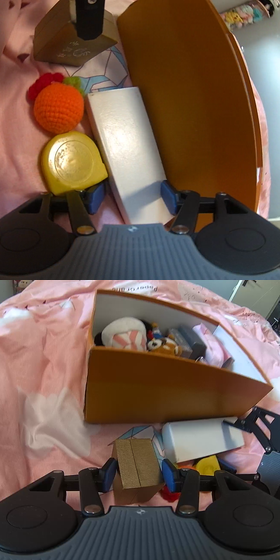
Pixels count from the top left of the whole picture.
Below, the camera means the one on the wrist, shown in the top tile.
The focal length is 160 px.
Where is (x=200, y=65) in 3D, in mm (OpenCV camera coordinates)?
(52, -64, 120)

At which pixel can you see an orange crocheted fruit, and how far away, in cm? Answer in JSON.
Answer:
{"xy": [58, 107], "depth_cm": 10.2}

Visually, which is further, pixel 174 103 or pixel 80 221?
pixel 174 103

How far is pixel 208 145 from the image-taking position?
0.133m

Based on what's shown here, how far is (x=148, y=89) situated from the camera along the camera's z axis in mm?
165

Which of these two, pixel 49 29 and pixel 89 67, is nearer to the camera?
pixel 49 29

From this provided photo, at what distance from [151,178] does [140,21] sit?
0.174m

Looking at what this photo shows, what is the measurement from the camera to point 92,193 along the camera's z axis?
3.77 inches

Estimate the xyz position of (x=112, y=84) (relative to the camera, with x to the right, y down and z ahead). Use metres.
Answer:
(-0.028, -0.058, 0.158)

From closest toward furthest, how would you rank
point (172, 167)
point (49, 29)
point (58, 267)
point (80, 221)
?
1. point (58, 267)
2. point (80, 221)
3. point (49, 29)
4. point (172, 167)

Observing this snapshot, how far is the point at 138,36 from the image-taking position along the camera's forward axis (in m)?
0.156

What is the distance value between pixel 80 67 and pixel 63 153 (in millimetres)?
87

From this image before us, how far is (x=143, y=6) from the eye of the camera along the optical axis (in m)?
0.138

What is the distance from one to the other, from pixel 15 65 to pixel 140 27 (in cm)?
13.6

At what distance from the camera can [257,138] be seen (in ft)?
0.333

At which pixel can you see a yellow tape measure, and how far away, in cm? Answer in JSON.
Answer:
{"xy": [71, 161], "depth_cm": 11.1}

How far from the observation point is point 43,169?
0.325 feet

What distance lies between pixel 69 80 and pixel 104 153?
70 mm

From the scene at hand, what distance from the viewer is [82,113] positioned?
11.9cm

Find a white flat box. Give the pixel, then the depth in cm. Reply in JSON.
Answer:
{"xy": [127, 146], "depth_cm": 14.1}
